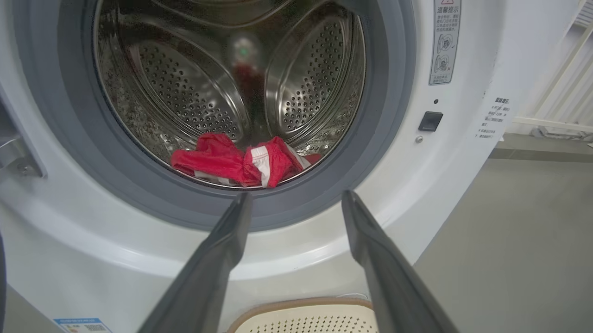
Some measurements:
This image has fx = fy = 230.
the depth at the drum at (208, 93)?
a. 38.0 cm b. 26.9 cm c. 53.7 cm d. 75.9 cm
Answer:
c
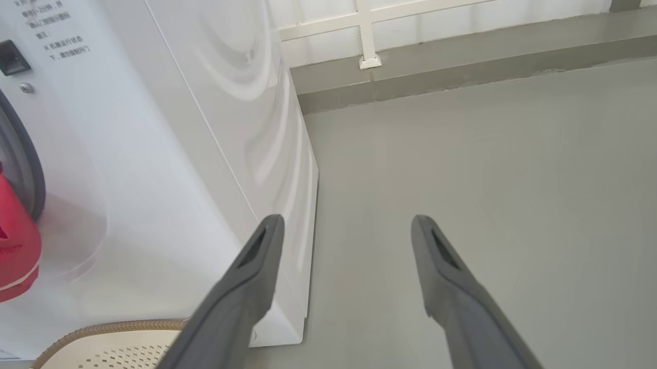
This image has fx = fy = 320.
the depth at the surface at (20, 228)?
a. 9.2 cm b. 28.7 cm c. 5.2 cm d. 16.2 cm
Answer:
b
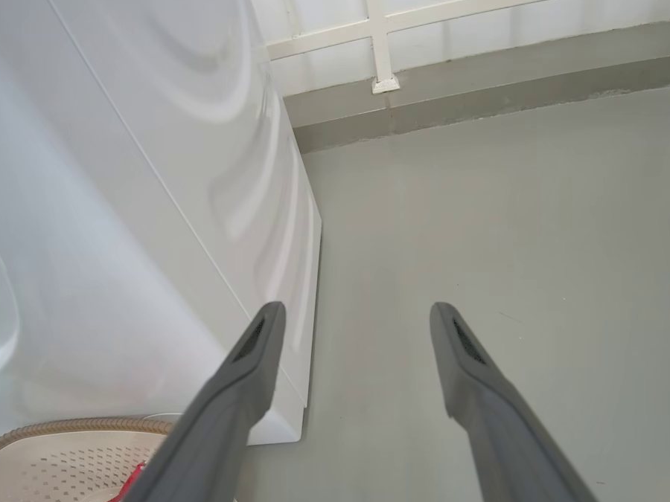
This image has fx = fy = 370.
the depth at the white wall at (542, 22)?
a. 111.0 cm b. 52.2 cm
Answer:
a
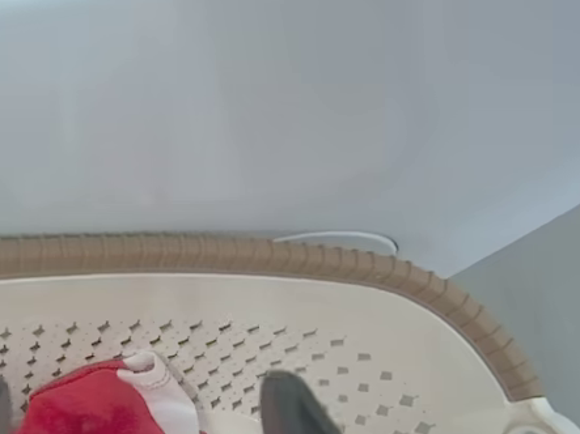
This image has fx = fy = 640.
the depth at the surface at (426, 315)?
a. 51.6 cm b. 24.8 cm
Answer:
b
